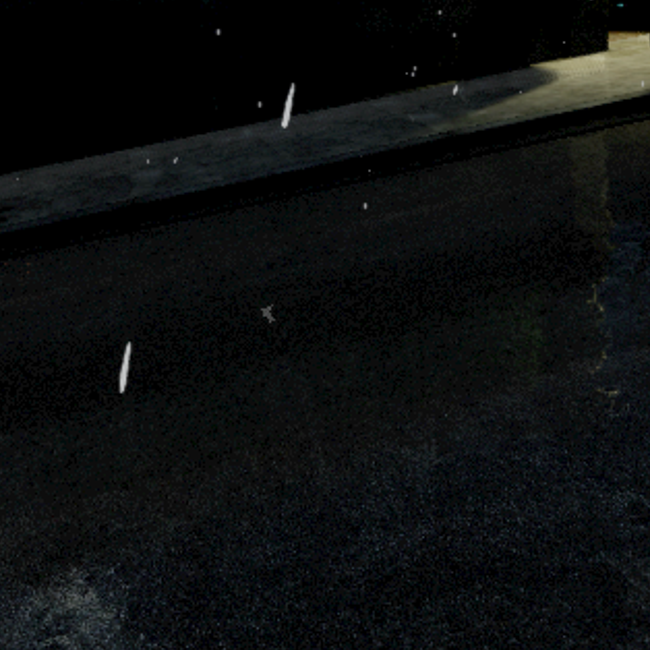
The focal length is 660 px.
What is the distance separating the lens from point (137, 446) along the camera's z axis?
486 centimetres

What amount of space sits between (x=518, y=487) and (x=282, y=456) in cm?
146

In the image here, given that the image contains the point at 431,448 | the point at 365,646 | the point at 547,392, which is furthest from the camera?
the point at 547,392

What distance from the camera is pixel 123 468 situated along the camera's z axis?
466 centimetres

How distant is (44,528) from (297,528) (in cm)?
160

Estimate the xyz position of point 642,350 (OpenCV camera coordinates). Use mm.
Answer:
(2287, 141, 5257)

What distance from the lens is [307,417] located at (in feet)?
16.3

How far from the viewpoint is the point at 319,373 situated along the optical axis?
543 centimetres

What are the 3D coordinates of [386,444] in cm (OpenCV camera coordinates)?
(37, 75, 463)

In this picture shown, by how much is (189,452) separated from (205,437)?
0.17 meters

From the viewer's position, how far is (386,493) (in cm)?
425

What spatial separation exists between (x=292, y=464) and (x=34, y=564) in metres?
1.67

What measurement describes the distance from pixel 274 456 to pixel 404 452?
86 cm

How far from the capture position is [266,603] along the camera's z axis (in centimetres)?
366

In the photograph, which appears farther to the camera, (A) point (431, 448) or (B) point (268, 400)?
(B) point (268, 400)

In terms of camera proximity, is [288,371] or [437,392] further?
[288,371]

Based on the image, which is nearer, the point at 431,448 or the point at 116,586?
the point at 116,586

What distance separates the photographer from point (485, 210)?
318 inches

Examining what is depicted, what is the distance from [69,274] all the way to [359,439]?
4.84 meters

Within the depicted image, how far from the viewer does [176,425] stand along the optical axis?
503cm

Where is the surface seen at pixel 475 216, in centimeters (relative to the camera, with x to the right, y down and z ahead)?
(173, -132, 795)

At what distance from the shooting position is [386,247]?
7.46m

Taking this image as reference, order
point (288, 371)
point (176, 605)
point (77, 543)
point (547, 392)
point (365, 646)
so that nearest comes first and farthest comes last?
point (365, 646)
point (176, 605)
point (77, 543)
point (547, 392)
point (288, 371)
